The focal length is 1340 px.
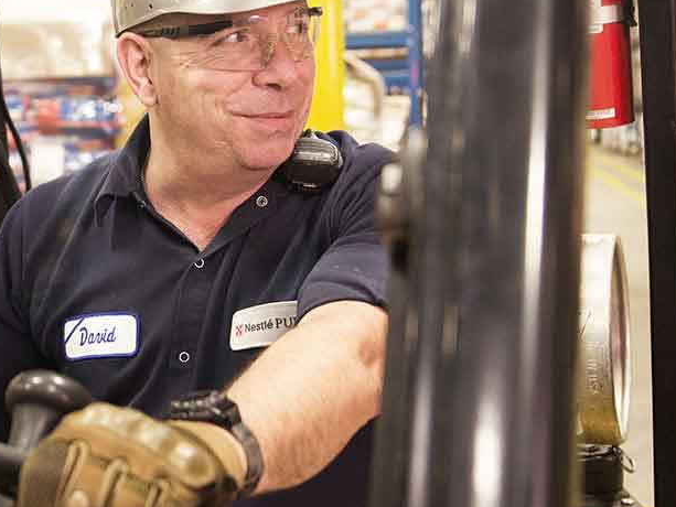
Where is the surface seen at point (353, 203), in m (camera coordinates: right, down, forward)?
(0.02, -0.08, 2.23)

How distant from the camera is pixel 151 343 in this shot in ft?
7.30

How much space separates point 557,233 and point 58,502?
443 millimetres

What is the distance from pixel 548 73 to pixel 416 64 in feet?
22.8

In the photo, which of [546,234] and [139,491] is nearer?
[546,234]

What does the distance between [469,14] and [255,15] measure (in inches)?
57.2

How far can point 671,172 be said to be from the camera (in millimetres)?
2128

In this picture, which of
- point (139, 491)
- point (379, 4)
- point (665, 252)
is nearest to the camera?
point (139, 491)

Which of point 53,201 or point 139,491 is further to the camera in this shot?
point 53,201

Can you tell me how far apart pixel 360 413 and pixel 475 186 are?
83cm

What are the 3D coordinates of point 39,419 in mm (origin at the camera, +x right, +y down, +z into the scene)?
(-253, 141, 1118)

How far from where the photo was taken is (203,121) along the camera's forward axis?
91.5 inches

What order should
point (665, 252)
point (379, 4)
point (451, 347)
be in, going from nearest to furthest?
point (451, 347) → point (665, 252) → point (379, 4)

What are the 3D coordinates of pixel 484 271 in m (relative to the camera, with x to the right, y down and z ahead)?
(0.09, 0.01, 0.82)

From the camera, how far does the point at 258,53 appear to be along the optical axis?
2318 millimetres

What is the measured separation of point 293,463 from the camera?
1.47 meters

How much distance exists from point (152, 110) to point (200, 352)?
511 millimetres

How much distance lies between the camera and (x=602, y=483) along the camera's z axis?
2545mm

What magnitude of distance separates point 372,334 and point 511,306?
2.97 feet

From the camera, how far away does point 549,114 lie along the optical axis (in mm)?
855

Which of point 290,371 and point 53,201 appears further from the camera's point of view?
point 53,201

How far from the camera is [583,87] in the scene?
0.90 meters

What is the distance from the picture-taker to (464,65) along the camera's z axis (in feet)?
2.85
